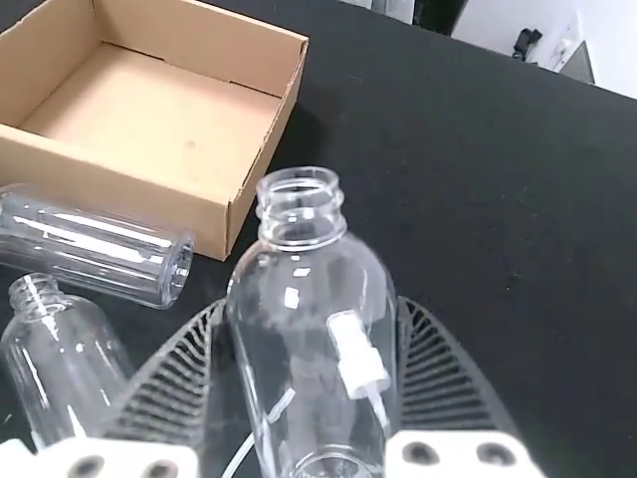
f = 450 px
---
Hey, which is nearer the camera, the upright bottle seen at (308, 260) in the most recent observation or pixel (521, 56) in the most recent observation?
upright bottle seen at (308, 260) in the most recent observation

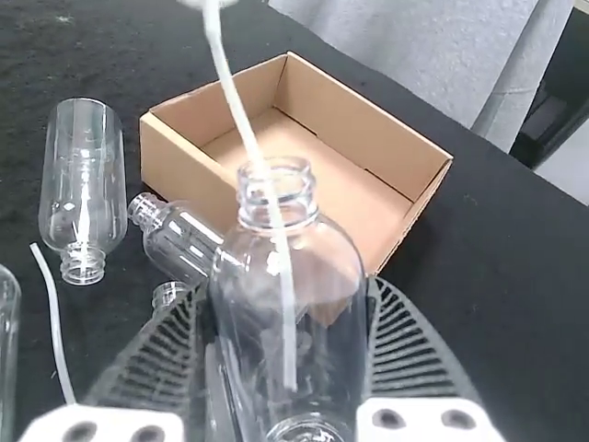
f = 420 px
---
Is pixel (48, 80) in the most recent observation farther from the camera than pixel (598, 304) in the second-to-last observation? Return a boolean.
true

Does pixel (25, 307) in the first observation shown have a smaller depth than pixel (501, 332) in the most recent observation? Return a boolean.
true

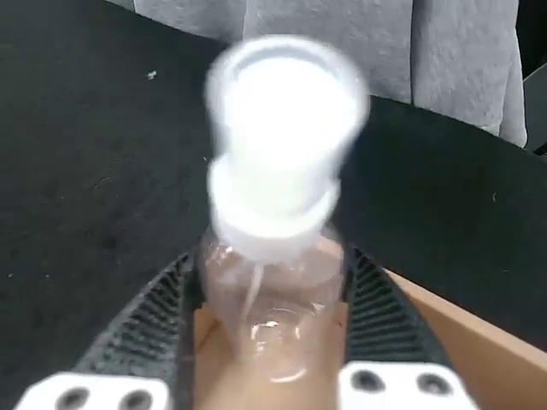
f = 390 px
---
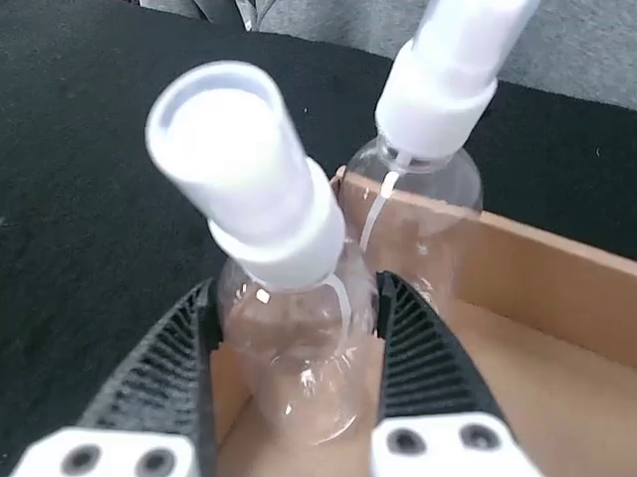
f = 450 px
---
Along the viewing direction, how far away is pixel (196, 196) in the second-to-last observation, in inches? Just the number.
8.9

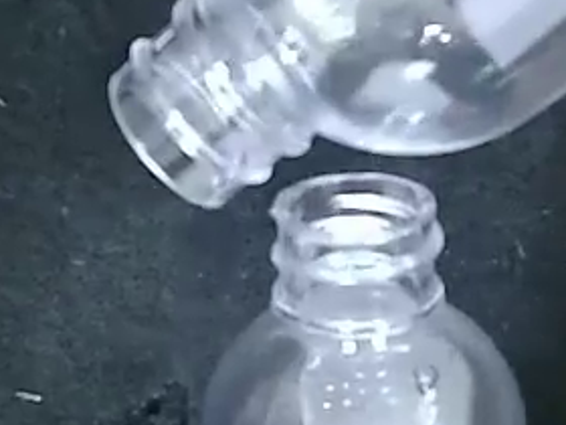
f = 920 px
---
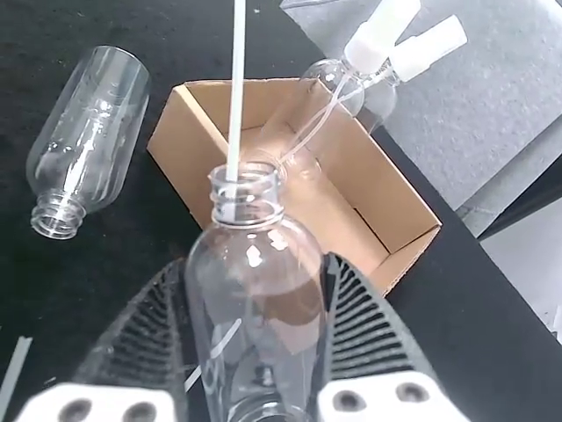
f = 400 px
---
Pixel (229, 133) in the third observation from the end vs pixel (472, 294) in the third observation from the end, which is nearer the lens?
pixel (229, 133) in the third observation from the end

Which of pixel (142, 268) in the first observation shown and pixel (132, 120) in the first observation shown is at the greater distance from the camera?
pixel (132, 120) in the first observation shown

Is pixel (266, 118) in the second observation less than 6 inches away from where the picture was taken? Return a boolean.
false

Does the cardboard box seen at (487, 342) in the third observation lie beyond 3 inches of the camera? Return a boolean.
true

